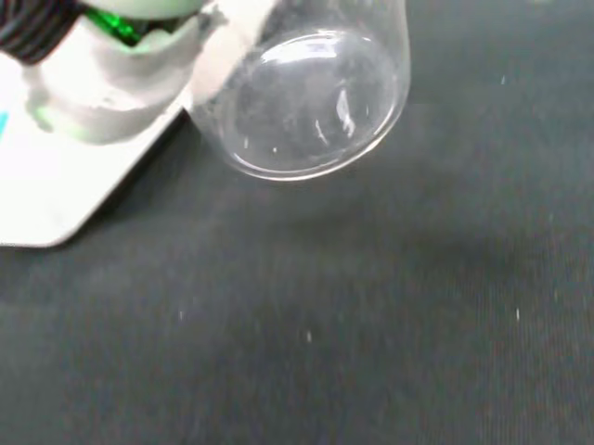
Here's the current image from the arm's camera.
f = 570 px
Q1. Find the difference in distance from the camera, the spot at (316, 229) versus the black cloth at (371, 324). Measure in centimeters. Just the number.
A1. 2.9

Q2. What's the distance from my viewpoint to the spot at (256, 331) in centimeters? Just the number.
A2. 12.8

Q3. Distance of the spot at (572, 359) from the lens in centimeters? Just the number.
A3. 10.7

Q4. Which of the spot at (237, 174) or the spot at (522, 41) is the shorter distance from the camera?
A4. spot at (237, 174)

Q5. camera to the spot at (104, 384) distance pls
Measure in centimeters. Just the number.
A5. 12.5

